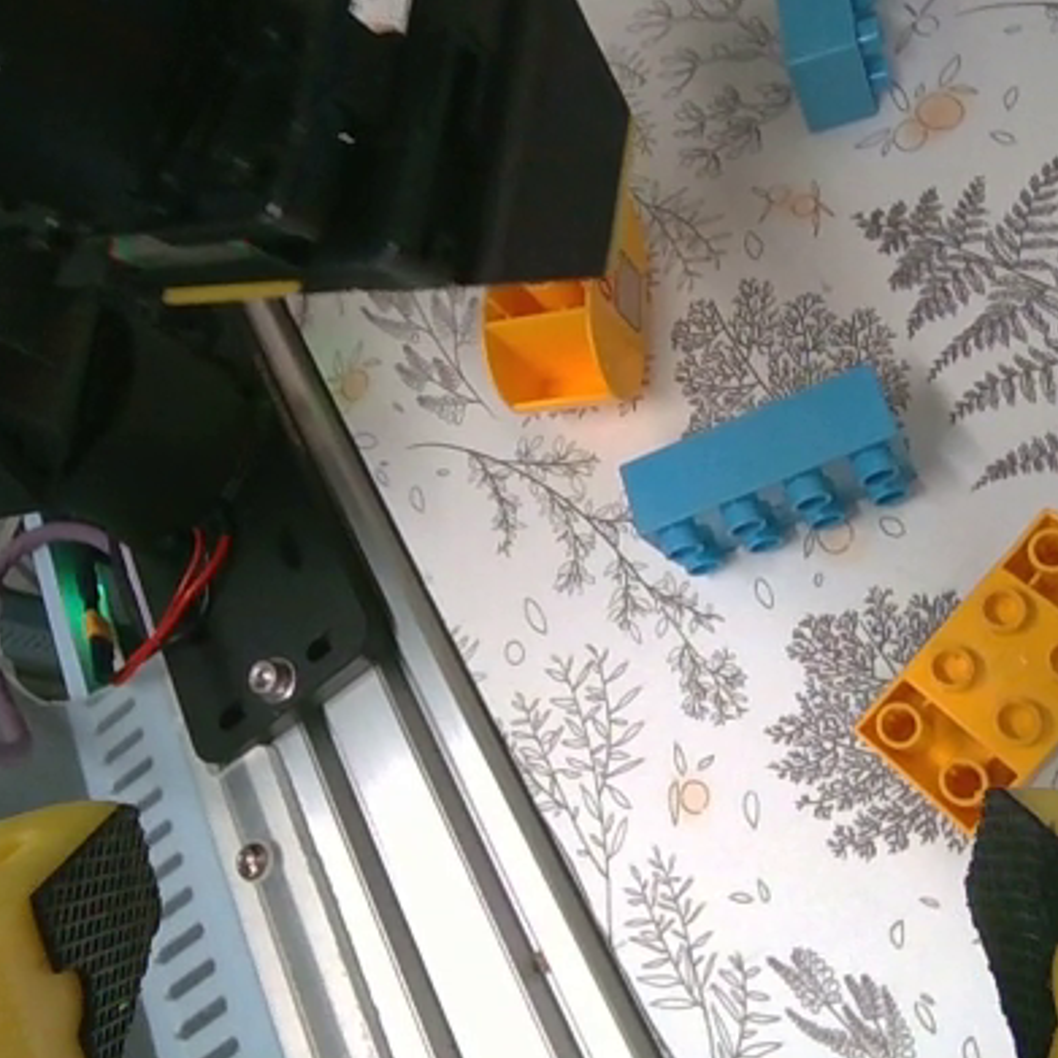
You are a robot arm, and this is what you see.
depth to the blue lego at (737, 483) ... 24.2 cm.
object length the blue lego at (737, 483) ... 6.3 cm.
